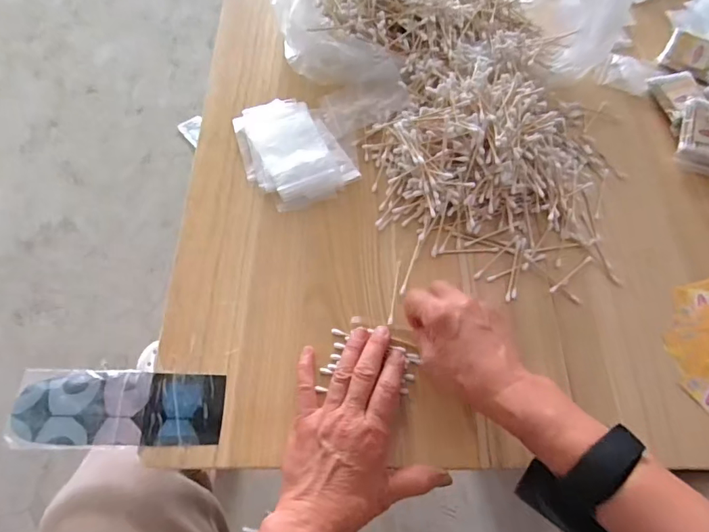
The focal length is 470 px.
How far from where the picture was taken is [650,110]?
587 millimetres

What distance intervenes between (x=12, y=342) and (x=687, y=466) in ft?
3.597

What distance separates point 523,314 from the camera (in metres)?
0.472

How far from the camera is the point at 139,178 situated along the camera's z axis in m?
1.132

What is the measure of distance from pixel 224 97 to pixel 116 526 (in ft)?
1.531

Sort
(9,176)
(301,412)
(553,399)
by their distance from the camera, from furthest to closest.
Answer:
1. (9,176)
2. (301,412)
3. (553,399)

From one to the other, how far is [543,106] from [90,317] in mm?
910

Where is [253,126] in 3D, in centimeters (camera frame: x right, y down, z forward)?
(-11.9, -16.4, 55.1)

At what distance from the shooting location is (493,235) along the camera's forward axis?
505mm

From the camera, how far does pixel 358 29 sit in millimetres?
571

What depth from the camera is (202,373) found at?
1.413ft

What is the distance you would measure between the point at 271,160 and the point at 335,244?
0.123m

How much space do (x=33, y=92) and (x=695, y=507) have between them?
1.509 meters

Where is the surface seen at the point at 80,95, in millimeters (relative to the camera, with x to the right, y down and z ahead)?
(-713, -445, 1221)

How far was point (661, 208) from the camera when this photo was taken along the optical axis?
1.795ft

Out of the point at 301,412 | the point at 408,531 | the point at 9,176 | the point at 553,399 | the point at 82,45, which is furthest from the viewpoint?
the point at 82,45

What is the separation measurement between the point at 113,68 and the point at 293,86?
3.061 feet

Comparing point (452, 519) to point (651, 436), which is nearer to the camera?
point (651, 436)

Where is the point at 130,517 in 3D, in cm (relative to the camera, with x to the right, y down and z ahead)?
(-18.5, 20.8, 38.9)

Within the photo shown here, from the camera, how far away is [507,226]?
1.640ft

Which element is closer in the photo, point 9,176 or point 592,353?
point 592,353

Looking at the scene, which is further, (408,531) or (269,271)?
(408,531)

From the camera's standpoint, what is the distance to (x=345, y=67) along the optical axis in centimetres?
57.8
